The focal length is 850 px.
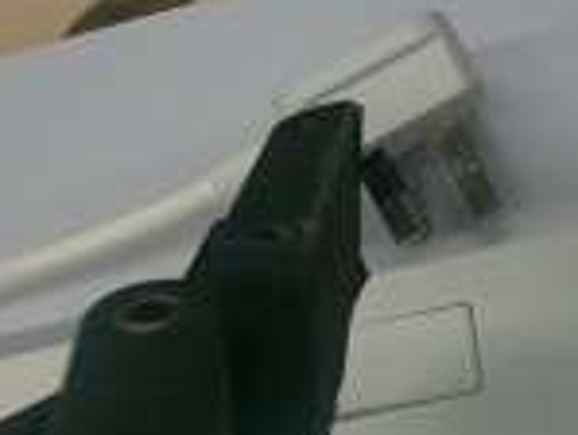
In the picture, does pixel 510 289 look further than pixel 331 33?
No

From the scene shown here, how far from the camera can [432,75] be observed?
14.2 centimetres

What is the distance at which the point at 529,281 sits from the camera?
0.419 feet

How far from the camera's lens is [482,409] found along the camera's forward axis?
123 millimetres

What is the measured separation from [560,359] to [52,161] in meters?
0.142

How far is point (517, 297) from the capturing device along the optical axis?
0.127 meters

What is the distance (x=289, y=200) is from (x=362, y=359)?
0.060 metres

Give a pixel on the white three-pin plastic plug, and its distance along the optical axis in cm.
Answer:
(409, 91), 14.3 cm

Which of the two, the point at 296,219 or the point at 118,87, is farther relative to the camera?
the point at 118,87

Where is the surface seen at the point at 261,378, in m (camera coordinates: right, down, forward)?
(-0.002, 0.014, 0.076)

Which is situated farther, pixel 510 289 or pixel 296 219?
pixel 510 289

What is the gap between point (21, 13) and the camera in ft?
0.955

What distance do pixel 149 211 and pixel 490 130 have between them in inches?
2.73

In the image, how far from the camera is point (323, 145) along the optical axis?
0.296 feet

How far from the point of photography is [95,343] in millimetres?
69

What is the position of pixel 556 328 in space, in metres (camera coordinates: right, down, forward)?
(0.040, 0.017, 0.123)

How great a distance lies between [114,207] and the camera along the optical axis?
20.4 centimetres

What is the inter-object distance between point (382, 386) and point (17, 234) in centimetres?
11.5
